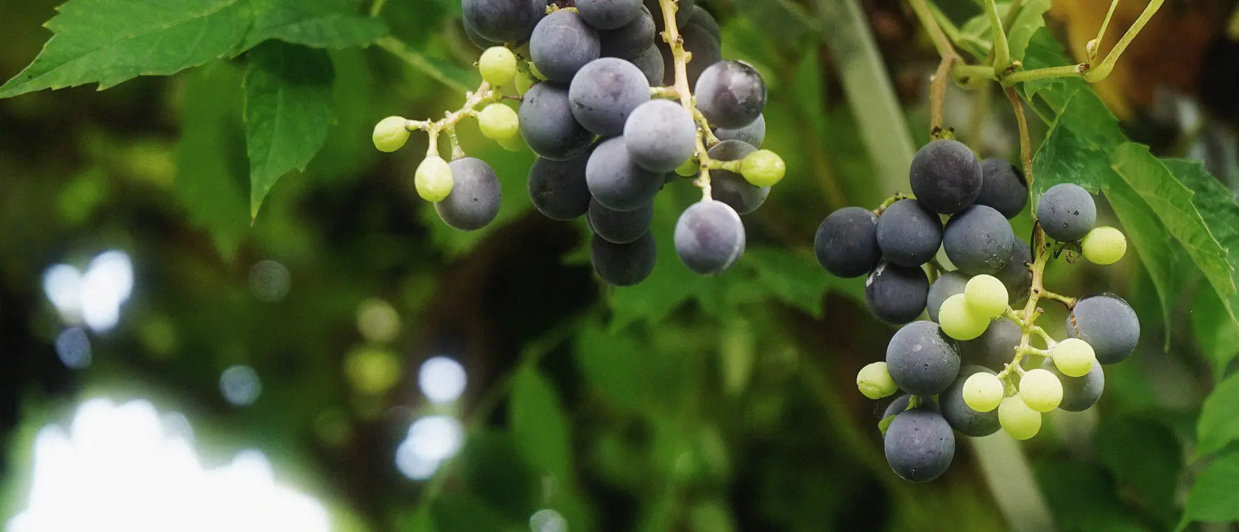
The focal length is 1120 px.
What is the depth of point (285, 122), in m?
0.280
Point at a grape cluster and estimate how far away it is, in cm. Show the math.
Pixel: (974, 306)
Opposite edges: (947, 140), (994, 432)
Size in the image = sqrt((994 - 947)^2 + (432 - 140)^2) = 296 px
Actual size ≈ 5.9 cm
Depth = focal length * actual size / size in the image = 1120 * 5.9 / 296 = 22.3 cm
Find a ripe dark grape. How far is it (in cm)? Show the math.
Pixel: (608, 94)
Opposite edges: (578, 122), (640, 68)
Size in the image = sqrt((640 - 578)^2 + (122 - 68)^2) = 82 px
Actual size ≈ 1.5 cm
Depth = focal length * actual size / size in the image = 1120 * 1.5 / 82 = 20.5 cm
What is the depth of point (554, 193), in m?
0.229
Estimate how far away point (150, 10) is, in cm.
27.2
